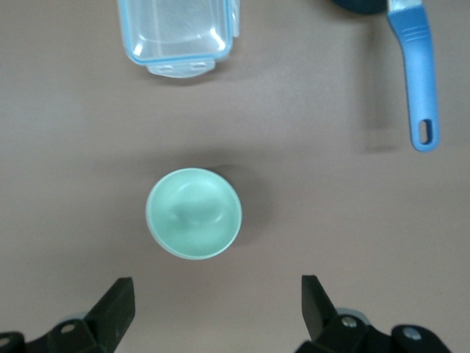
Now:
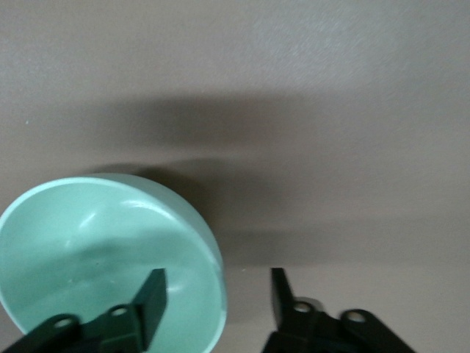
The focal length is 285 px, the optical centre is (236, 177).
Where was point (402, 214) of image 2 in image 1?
[314, 184]
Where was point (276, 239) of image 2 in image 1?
[261, 198]
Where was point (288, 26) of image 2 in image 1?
[262, 111]
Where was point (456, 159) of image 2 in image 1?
[331, 160]
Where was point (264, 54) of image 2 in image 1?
[253, 121]
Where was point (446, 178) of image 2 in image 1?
[328, 168]
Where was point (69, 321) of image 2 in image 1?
on the gripper
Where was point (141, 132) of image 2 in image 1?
[203, 152]
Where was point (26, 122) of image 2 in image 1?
[152, 148]
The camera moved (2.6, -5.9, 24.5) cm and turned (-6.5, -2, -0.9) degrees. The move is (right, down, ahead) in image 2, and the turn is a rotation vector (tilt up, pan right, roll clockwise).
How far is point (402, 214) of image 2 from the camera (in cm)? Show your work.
In image 1: (314, 184)
Lens distortion: small
With the camera's turn undone = (314, 184) rotated by (6.5, 2, 0.9) degrees = (325, 153)
Shift in x = 325 − 402 = -77 px
Pixels from centre = 325 − 236 = 89 px
Depth = (focal length × move right − pixels from centre × move ahead) / shift = (285 × 2.6 − 89 × 24.5) / (-77) = (741 − 2180.5) / (-77) = -1439.5 / (-77) = 18.7 cm
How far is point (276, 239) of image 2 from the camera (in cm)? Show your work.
In image 1: (261, 198)
Lens distortion: small
With the camera's turn undone = (261, 198) rotated by (6.5, 2, 0.9) degrees = (271, 166)
Shift in y = 166 − 239 = -73 px
Pixels from centre = 166 − 177 = -11 px
Depth = (focal length × move down − pixels from centre × move ahead) / shift = (285 × (-5.9) − (-11) × 24.5) / (-73) = (-1681.5 − (-269.5)) / (-73) = -1412 / (-73) = 19.3 cm
